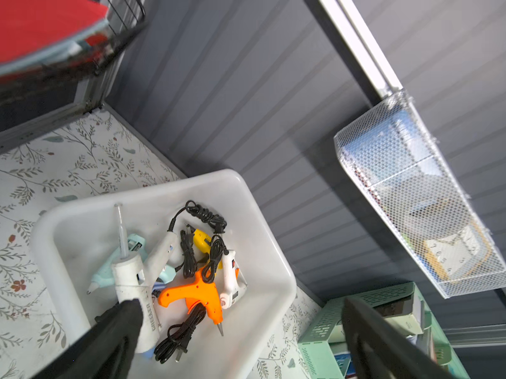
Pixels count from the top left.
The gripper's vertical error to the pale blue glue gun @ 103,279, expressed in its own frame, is 17.6cm down.
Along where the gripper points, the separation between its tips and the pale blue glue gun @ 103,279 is 17.1cm.
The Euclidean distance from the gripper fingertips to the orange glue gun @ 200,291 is 35.6cm.
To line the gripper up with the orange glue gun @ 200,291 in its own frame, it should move 7.5cm left and 26.6cm down.
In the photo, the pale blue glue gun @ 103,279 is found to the left of the gripper.
